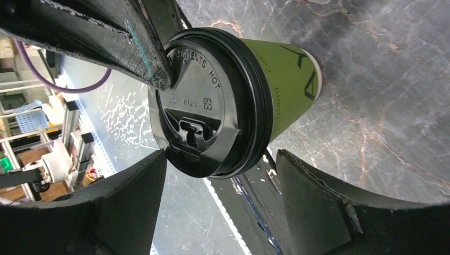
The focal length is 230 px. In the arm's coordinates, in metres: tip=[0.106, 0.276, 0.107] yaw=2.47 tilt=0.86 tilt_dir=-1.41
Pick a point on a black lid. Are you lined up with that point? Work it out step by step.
Black lid: pixel (202, 111)
Going straight down, the gripper lands at: (221, 154)
Gap right in the picture ≈ 0.004 m
Gap up in the picture ≈ 0.034 m
Picture right, in the arm's axes = (cos(yaw), sin(yaw)) = (cos(2.47), sin(2.47)) = (-0.783, 0.622)
Picture up, in the arm's axes = (-sin(yaw), cos(yaw)) = (-0.622, -0.783)
Move = gap right × picture right + gap up × picture up = 0.004 × (-0.783, 0.622) + 0.034 × (-0.622, -0.783) = (-0.024, -0.024) m
New position = tip + move = (0.106, 0.276) + (-0.024, -0.024) = (0.082, 0.252) m
Length of the move = √((-0.024)² + (-0.024)²) = 0.034 m
Lined up (within 0.02 m)? 0.034 ≥ 0.02, so no
